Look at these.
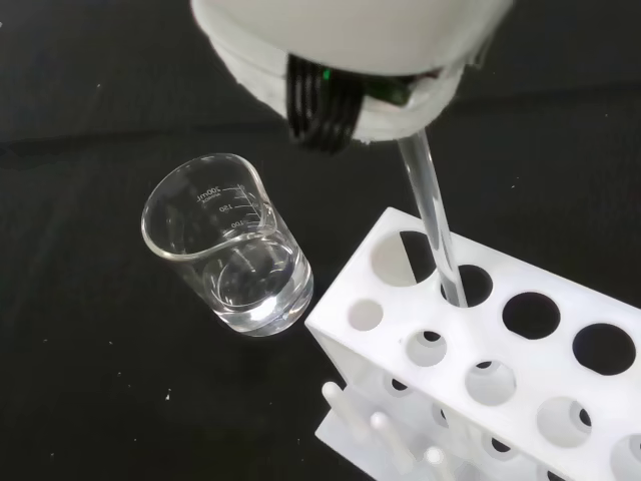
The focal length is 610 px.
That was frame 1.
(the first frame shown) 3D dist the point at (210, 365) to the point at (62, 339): 11.9 cm
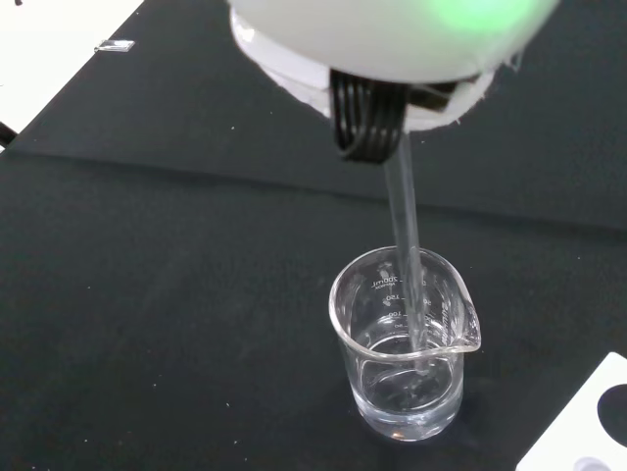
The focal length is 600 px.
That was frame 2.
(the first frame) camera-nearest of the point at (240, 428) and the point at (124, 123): the point at (240, 428)
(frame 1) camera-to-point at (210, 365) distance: 37.8 cm
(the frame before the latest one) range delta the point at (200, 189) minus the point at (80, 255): -11.2 cm
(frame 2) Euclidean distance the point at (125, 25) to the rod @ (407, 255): 56.2 cm
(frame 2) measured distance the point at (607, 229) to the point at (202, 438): 30.6 cm
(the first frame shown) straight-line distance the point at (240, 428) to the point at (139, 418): 6.8 cm
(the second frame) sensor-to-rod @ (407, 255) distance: 31.6 cm
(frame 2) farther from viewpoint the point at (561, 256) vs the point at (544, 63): the point at (544, 63)
